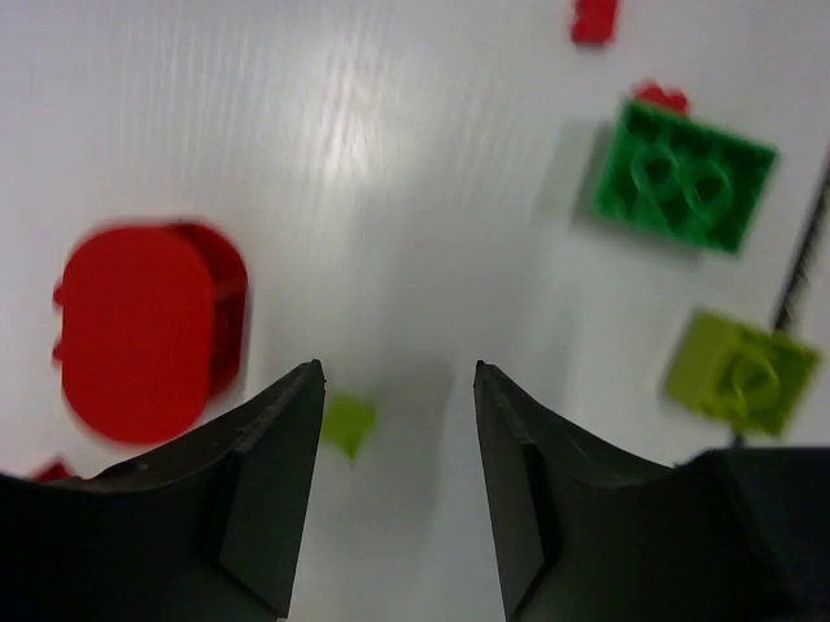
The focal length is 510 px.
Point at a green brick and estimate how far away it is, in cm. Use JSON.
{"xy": [681, 175], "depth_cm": 14.2}
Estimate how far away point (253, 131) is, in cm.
15.1
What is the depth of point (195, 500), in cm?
6.8
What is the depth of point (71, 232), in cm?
15.4
